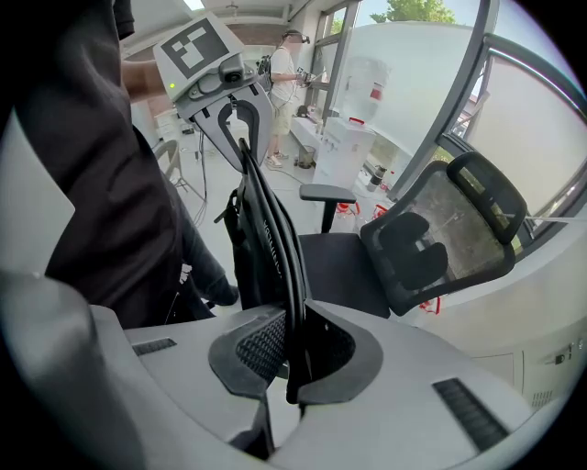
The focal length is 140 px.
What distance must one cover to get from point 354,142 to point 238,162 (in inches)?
38.28

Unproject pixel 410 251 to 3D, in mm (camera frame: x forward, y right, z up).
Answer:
(489, 471, -74)

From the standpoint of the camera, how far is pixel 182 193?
4.720ft

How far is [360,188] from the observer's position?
115.0cm

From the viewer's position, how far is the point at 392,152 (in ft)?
3.390

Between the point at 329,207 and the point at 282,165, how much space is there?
5.362ft

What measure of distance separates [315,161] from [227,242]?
62.19 inches

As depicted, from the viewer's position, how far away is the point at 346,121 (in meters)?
0.767

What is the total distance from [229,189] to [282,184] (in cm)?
66.9

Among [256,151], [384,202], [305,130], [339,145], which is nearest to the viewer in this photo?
[256,151]

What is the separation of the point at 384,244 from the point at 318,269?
340 millimetres

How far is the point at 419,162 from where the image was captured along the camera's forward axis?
0.751m

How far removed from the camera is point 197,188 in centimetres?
151.8

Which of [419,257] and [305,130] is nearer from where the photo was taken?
[419,257]

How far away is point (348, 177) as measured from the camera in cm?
109.0

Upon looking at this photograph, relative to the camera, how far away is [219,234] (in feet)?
4.053

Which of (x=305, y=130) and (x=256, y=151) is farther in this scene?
(x=305, y=130)

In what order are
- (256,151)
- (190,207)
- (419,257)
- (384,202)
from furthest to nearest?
(190,207), (384,202), (419,257), (256,151)

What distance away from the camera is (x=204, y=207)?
54.45 inches

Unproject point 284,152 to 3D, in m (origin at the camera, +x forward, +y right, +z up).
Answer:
(2.085, -0.235, 1.352)

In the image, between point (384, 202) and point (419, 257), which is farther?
point (384, 202)

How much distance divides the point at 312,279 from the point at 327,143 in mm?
992

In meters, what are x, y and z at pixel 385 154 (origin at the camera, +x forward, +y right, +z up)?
(1.112, 0.849, 0.783)
